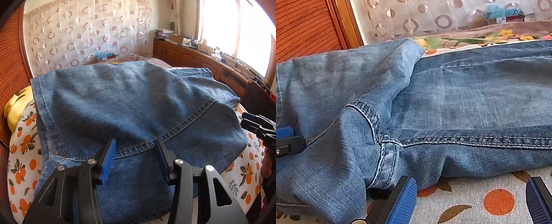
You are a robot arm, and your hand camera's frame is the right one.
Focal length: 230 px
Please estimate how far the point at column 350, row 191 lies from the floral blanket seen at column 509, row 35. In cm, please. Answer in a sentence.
The segment joining the point at column 350, row 191 and the floral blanket seen at column 509, row 35 has a length of 116.9 centimeters.

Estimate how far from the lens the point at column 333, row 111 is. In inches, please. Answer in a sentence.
From the viewpoint of this photo, the point at column 333, row 111 is 11.9 inches away.

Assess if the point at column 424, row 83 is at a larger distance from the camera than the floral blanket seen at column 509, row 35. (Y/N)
N

